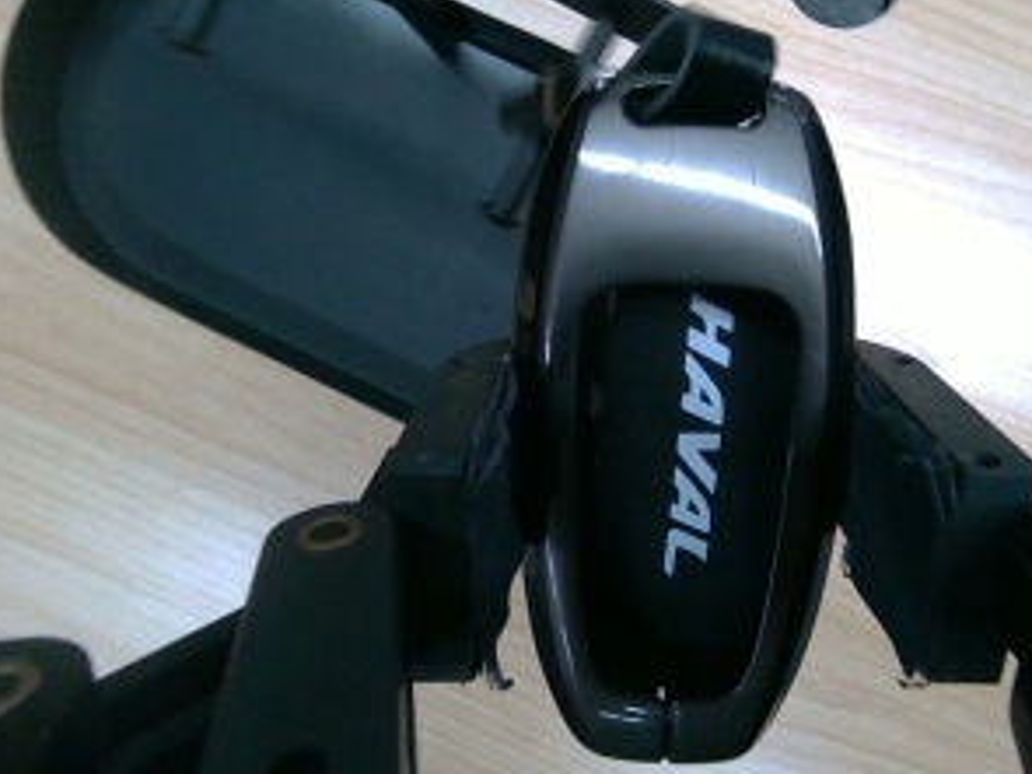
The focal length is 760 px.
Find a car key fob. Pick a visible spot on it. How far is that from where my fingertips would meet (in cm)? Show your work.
Where the fingertips would meet: pixel (667, 397), depth ≈ 11.2 cm
Car key fob: pixel (683, 302), depth ≈ 8.8 cm
Ahead = object depth - fingertip depth = 8.8 - 11.2 = -2.4 cm
Right of the fingertips ≈ 0.0 cm
Down from the fingertips ≈ -1.2 cm
Straight-line distance = √(ahead² + right² + down²) = √((-2.4)² + 0.0² + (-1.2)²) = 2.7 cm
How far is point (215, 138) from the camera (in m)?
0.32
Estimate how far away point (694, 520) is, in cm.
9.3
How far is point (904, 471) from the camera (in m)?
0.08
